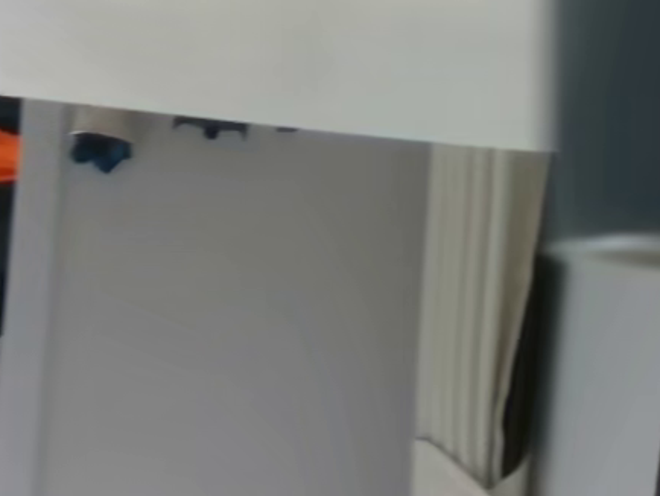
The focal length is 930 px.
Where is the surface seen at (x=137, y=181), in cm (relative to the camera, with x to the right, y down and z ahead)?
(-31.0, -10.7, 155.0)

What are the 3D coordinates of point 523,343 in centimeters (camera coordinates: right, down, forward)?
(26.0, 12.8, 123.2)

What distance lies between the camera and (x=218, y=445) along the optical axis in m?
1.543

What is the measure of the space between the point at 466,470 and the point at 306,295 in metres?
0.431

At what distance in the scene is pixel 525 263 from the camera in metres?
1.215

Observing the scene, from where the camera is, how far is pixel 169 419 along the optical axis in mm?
1545

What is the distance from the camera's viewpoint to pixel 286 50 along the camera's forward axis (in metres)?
0.445

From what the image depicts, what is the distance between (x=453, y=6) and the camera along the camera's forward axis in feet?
1.147

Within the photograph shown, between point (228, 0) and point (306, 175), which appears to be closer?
point (228, 0)

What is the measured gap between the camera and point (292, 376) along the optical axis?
5.066ft

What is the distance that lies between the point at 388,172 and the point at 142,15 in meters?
1.150

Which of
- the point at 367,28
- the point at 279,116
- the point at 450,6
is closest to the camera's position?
the point at 450,6

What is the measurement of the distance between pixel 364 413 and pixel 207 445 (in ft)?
0.858

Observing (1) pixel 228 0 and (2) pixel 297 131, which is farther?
(2) pixel 297 131

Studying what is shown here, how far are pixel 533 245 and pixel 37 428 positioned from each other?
0.861 meters

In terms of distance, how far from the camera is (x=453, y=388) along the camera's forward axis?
127.1 cm

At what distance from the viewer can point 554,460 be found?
3.800 feet

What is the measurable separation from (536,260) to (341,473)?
0.540 meters

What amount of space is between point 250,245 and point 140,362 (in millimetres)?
261

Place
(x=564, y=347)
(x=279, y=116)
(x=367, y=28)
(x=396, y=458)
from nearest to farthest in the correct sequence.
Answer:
(x=367, y=28) < (x=279, y=116) < (x=564, y=347) < (x=396, y=458)

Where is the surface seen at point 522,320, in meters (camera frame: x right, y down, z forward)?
(0.256, 0.096, 1.222)

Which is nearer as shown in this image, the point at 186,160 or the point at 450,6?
the point at 450,6

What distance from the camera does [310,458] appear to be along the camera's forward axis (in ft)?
5.055
